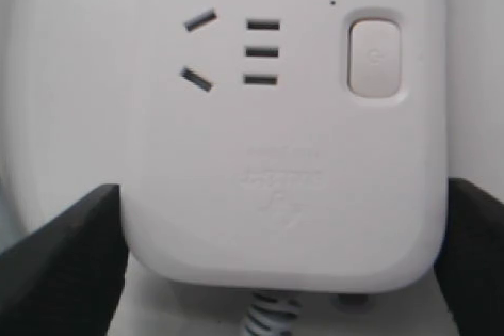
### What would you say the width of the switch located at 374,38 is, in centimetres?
1.1 centimetres

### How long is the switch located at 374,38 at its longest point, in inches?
0.7 inches

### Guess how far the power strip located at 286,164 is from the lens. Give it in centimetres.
10.9 centimetres

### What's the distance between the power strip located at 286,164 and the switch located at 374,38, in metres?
0.033 metres

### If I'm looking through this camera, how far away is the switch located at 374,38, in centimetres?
11.4 centimetres

